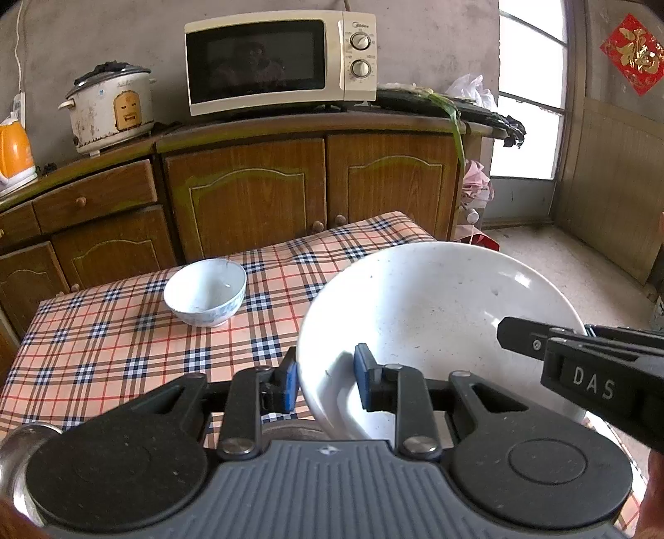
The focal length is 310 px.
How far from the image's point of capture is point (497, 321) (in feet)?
0.57

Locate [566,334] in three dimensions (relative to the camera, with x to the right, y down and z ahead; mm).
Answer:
(105, 23, 108)

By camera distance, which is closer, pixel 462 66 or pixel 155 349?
pixel 155 349

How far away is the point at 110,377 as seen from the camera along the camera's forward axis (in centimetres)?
35.9

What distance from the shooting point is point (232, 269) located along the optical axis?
0.48m

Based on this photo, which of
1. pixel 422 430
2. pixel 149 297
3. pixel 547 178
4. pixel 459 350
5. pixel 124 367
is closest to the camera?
pixel 422 430

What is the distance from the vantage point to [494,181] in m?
1.62

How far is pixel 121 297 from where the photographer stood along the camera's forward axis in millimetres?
506

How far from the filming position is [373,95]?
68.1 cm

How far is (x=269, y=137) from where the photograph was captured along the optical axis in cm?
62.4

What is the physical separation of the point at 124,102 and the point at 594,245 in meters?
2.52

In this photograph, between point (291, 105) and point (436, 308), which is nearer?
point (436, 308)

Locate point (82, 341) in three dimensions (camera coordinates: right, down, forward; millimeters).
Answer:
(-438, 101, 408)

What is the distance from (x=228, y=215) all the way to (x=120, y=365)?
43.9 centimetres

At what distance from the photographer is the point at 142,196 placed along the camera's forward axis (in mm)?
594

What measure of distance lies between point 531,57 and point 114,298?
2264 mm

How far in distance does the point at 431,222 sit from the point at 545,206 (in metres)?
1.64
